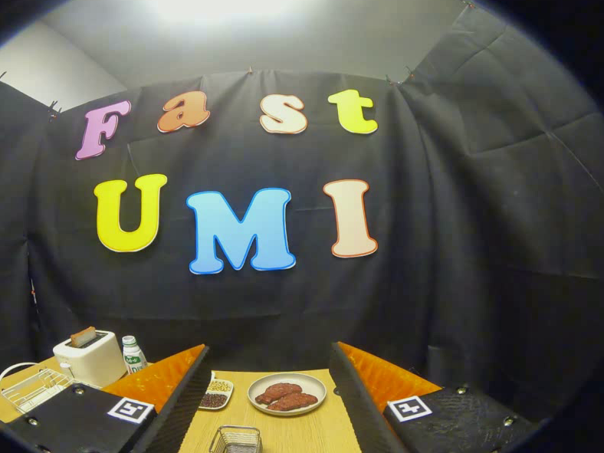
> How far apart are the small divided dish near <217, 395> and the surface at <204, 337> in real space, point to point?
28.2 centimeters
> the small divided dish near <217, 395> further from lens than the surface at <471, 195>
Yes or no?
no
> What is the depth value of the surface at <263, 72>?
91.5 centimeters
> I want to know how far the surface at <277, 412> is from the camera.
40.9 centimeters
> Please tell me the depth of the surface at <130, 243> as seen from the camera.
71.9 centimeters
